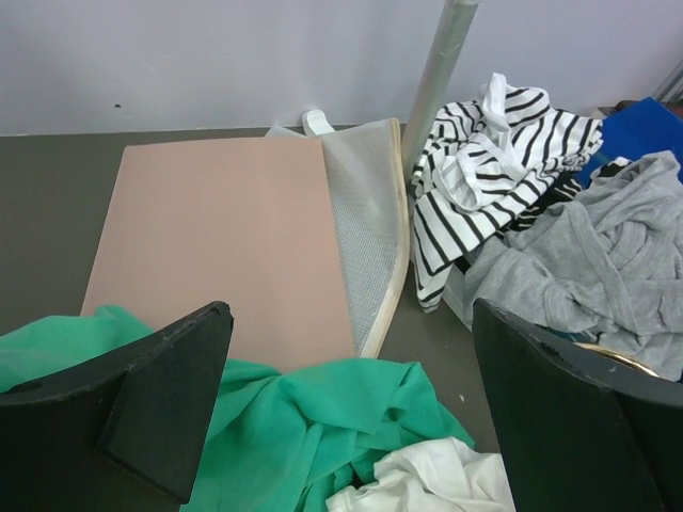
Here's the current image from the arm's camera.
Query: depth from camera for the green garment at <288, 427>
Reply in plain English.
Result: Somewhere near 27.8 centimetres.
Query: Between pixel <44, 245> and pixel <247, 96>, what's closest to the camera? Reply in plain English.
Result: Going with pixel <44, 245>.
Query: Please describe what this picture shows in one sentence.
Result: The picture shows two black gripper fingers above a grey surface on which lie a flat pinkish-beige square, a pale mesh item with a cream edge, and several pieces of fabric in green, white, grey and black-and-white stripes.
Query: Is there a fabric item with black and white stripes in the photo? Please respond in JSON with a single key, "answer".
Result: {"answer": "yes"}
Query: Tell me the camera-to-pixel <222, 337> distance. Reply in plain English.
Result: Roughly 14.1 centimetres.
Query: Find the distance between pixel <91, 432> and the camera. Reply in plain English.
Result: 7.1 centimetres.
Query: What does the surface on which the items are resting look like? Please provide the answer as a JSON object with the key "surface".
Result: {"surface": "a flat, dark grey surface beside a pale wall or panel"}
